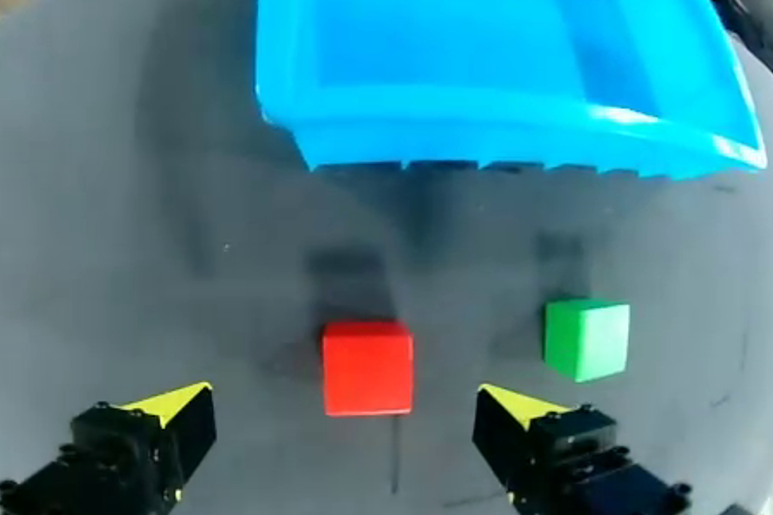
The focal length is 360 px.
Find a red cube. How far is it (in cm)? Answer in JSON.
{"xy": [367, 353], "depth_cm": 11.7}
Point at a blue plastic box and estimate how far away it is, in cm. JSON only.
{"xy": [467, 7], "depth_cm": 14.4}
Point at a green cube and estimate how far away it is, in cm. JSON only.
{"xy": [586, 328], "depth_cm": 11.6}
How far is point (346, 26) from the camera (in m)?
0.144
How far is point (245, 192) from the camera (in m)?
0.146
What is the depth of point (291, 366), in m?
0.145
